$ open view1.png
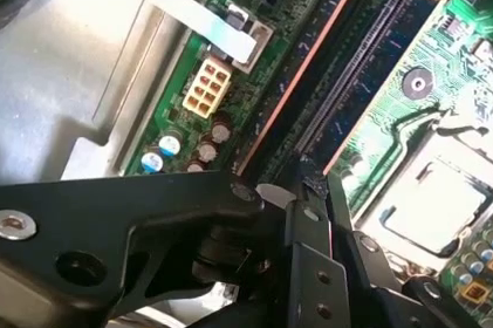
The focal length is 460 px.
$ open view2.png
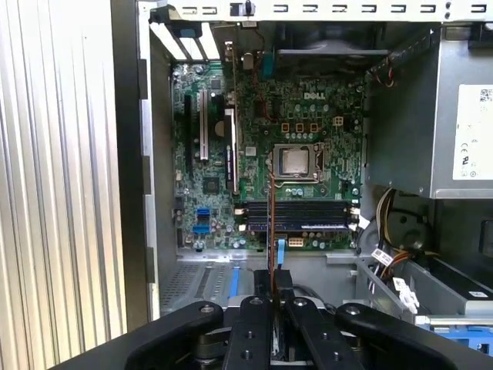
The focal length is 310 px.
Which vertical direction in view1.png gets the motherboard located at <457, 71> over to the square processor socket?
down
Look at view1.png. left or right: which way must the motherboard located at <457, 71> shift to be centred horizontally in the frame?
left
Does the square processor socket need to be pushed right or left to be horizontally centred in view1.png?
left
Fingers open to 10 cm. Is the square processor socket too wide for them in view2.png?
no
